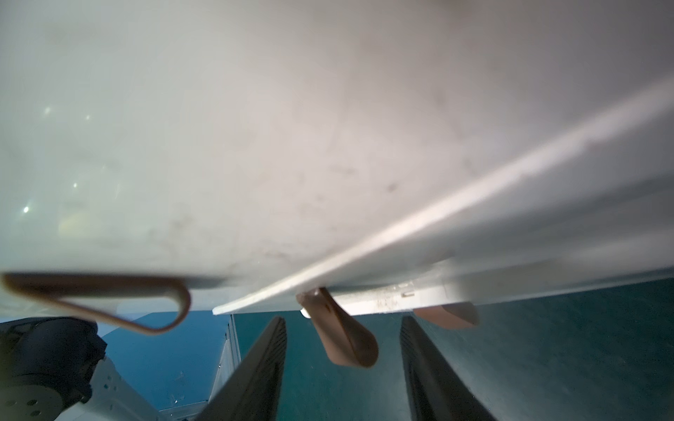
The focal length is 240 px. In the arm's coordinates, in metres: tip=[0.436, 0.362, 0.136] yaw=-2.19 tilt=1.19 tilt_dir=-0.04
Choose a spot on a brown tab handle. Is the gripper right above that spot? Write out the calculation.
Brown tab handle: at (343, 339)
Going straight down, the gripper lands at: (352, 337)
Error right in the image ≈ -0.004 m
Error up in the image ≈ -0.001 m
Image right, in the arm's axes = (cos(yaw), sin(yaw)) = (cos(-2.19), sin(-2.19)) = (-0.580, -0.814)
Image up, in the arm's axes = (-sin(yaw), cos(yaw)) = (0.814, -0.580)
Move = error right × image right + error up × image up = -0.004 × (-0.580, -0.814) + (-0.001) × (0.814, -0.580) = (0.002, 0.004) m
Goal = tip + move = (0.436, 0.362) + (0.002, 0.004) = (0.438, 0.366) m
Length of the move = √(0.002² + 0.004²) = 0.004 m
Lined up (within 0.02 m)? 0.004 < 0.02, so yes
